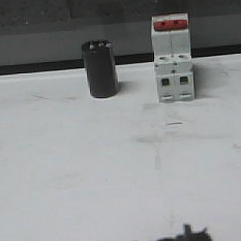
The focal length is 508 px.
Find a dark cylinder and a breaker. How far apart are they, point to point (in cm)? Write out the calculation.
Dark cylinder: pixel (99, 69), depth ≈ 49.1 cm
Breaker: pixel (174, 58), depth ≈ 46.9 cm
Gap across the image ≈ 7.2 cm
Depth gap = 49.1 - 46.9 = 2.2 cm
Distance = √(gap across the image² + depth gap²) = √(7.2² + 2.2²) = 7.5 cm
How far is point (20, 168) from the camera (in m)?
0.421
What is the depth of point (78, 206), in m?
0.374
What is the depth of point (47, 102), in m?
0.510
